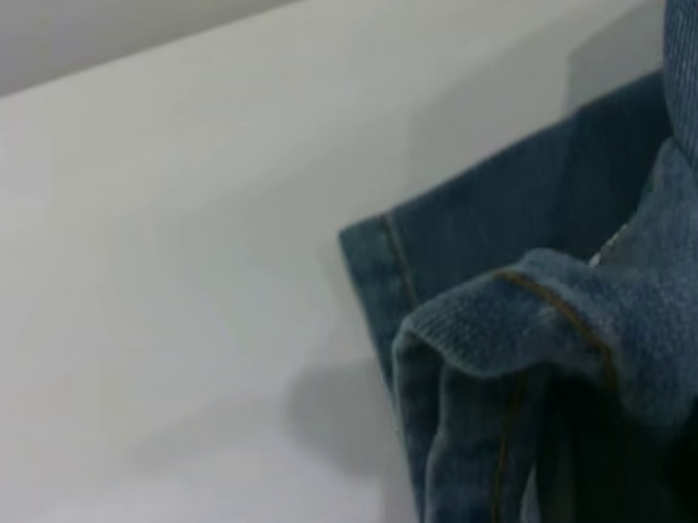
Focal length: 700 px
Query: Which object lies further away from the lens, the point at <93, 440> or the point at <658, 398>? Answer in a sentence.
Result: The point at <93, 440> is deeper.
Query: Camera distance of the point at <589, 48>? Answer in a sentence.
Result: It's about 258 mm away.
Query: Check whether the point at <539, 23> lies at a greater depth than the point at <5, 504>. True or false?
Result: true
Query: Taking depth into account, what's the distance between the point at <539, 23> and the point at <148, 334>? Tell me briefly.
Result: 181 mm
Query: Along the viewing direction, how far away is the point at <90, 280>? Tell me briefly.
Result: 248 mm or so.
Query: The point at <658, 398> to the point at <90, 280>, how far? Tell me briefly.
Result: Just about 196 mm.
